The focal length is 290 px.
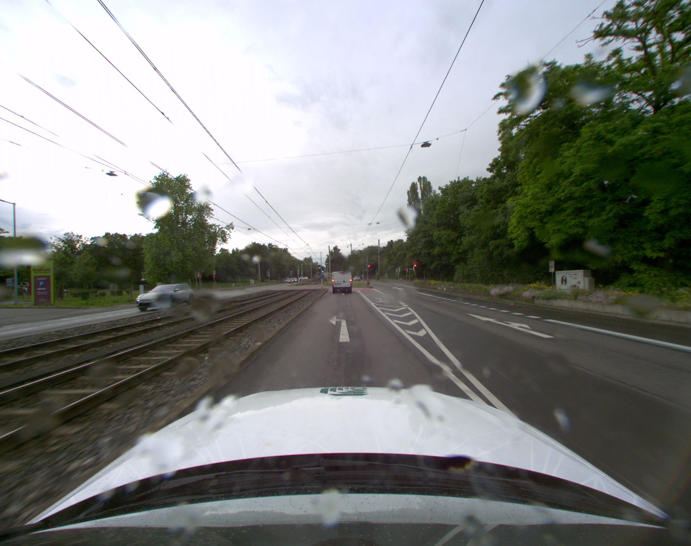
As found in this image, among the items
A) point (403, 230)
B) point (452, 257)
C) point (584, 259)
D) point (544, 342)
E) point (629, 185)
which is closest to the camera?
point (544, 342)

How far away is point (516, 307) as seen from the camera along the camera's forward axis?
46.6 ft

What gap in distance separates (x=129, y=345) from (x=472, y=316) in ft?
36.7

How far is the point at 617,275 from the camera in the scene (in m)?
18.0

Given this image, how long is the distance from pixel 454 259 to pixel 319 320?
87.0 ft

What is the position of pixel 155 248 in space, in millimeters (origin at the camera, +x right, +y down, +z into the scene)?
(-24015, -3017, 35905)

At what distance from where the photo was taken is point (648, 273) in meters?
14.8

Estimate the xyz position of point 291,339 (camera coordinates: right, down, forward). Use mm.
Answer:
(-1378, 1679, 7226)

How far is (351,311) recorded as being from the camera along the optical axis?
13475 millimetres

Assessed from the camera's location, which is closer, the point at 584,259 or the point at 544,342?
the point at 544,342

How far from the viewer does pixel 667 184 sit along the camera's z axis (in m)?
11.6

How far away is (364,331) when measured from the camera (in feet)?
27.3

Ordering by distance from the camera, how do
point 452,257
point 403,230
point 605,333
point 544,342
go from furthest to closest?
1. point 403,230
2. point 452,257
3. point 605,333
4. point 544,342

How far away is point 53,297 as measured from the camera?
73.6 ft

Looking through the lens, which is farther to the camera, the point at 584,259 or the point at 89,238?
the point at 89,238

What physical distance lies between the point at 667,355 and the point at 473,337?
129 inches

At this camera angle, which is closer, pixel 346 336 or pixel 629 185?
pixel 346 336

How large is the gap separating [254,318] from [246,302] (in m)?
11.4

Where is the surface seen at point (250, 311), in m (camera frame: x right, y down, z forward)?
(-5.23, 2.11, 15.64)

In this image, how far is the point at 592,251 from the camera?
62.9 feet

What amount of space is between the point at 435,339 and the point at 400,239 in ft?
234

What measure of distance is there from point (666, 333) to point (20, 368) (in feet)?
48.2

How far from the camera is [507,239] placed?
73.0 feet
